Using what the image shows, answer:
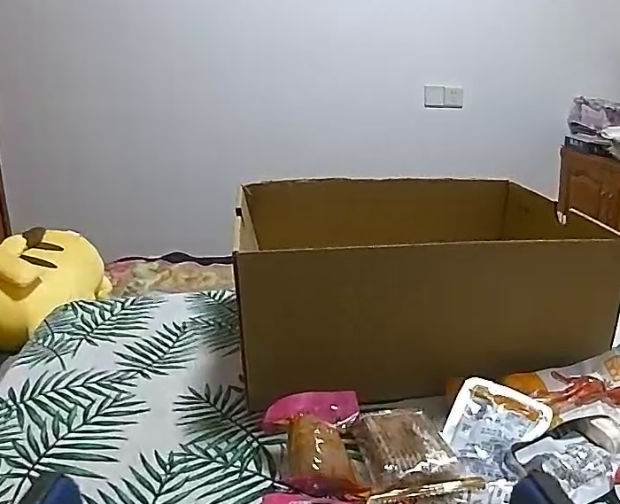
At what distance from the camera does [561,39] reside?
2.17 meters

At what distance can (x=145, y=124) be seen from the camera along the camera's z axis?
2.10m

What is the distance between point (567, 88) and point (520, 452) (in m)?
2.38

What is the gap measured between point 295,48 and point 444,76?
0.63 m

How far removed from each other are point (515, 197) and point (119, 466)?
0.49 meters

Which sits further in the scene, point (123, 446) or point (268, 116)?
point (268, 116)

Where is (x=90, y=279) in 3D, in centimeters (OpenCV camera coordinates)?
(-50.7, 5.4, 119.2)

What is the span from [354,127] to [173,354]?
1869 millimetres

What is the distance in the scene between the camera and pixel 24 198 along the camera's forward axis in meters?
2.12

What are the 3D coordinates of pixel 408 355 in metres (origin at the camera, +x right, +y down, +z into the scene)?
(0.072, 0.074, 0.386)

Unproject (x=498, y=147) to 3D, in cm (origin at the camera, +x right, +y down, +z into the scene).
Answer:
(83.4, -48.2, 230.6)

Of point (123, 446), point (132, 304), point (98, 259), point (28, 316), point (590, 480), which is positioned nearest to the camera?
point (590, 480)

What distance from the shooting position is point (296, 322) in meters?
0.37

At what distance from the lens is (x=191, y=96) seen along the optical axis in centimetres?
209.3

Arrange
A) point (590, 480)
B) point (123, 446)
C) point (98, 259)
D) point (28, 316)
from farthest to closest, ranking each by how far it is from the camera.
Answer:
point (98, 259), point (28, 316), point (123, 446), point (590, 480)

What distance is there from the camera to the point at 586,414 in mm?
342

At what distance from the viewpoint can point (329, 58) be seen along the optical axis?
6.942 ft

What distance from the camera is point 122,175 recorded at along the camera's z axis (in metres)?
2.15

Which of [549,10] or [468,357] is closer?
[468,357]

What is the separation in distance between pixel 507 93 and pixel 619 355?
2.10 m

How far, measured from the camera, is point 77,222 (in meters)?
2.19

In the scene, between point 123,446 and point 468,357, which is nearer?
point 123,446

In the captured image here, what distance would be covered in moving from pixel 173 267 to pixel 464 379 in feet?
3.89
